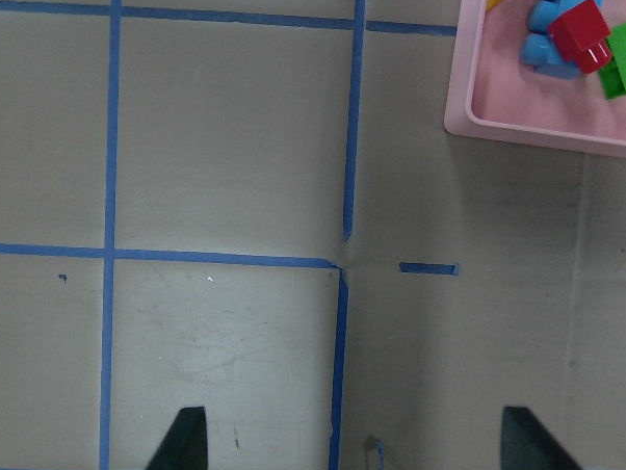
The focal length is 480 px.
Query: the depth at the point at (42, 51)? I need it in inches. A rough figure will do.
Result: 19 inches.
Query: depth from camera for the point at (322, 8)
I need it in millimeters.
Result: 481 millimeters.
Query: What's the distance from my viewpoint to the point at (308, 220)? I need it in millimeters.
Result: 492 millimeters.
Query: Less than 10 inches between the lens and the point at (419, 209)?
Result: No.
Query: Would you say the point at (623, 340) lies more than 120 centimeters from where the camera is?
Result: No.
